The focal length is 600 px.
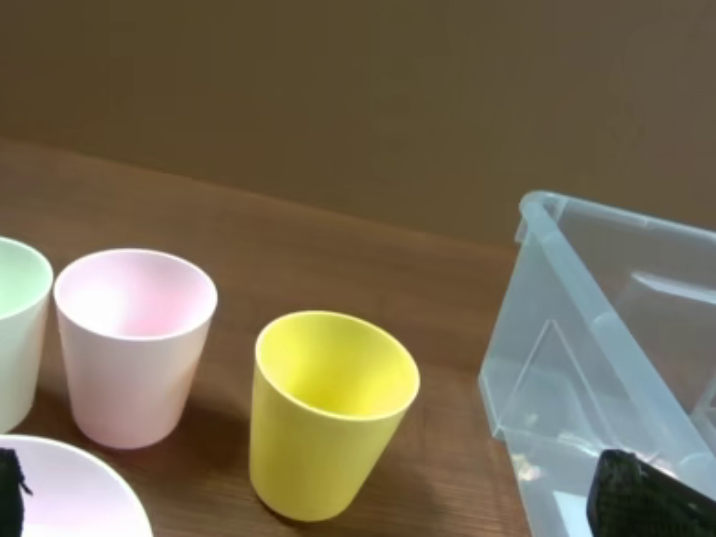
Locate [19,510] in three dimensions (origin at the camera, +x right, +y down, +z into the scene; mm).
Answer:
(-55, 39, 92)

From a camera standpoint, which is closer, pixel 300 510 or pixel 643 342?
pixel 300 510

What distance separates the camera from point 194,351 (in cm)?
27.5

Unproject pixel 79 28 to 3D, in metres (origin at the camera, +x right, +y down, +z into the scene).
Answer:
(-0.263, -0.227, 0.538)

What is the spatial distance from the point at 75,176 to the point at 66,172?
12 mm

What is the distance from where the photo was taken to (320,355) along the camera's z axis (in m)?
0.310

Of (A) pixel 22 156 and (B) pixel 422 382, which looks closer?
(B) pixel 422 382

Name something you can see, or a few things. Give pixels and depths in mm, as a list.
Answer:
- pink bowl (72,506): 231 mm

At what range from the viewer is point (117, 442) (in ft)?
0.945

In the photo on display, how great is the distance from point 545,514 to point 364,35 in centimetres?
42.5

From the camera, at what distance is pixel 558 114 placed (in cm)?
58.4

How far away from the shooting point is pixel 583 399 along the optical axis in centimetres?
28.3

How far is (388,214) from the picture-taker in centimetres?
63.1

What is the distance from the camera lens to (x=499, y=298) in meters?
0.552

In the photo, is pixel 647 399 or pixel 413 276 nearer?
pixel 647 399

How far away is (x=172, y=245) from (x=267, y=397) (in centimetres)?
27.0

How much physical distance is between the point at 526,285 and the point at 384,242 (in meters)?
0.247

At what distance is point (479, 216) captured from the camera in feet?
2.076
